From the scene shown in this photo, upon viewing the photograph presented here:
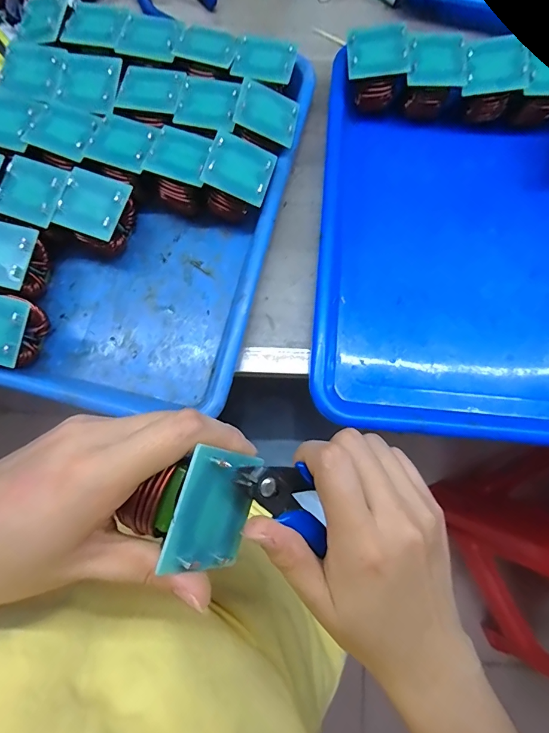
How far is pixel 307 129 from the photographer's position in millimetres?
354

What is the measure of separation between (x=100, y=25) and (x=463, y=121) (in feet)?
1.03

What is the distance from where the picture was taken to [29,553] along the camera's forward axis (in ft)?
0.45

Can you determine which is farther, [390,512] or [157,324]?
[157,324]

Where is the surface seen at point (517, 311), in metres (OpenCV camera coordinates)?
(0.194, -0.044, 0.313)

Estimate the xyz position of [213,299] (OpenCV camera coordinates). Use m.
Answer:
(-0.049, -0.054, 0.314)

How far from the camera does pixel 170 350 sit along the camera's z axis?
0.30 metres

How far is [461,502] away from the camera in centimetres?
88.4

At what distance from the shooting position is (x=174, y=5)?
388mm

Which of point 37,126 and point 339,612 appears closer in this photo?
point 339,612

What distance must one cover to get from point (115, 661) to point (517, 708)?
4.376ft

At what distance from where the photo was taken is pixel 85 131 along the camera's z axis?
297 mm

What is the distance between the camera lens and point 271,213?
30.1 cm

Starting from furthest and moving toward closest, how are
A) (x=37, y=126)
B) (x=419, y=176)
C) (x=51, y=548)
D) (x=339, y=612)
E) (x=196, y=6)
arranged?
1. (x=196, y=6)
2. (x=419, y=176)
3. (x=37, y=126)
4. (x=339, y=612)
5. (x=51, y=548)

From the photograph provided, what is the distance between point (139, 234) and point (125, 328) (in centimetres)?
8.4

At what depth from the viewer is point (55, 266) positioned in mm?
319

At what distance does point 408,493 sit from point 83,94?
1.203 feet

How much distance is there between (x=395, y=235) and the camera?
1.070ft

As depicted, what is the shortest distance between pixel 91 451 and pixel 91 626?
0.11 m

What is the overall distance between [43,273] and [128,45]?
0.20 m

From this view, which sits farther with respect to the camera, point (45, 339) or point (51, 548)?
point (45, 339)

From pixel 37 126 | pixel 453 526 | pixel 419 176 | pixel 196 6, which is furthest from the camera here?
pixel 453 526

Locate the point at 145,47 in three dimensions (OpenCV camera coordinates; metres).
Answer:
(-0.104, -0.256, 0.316)
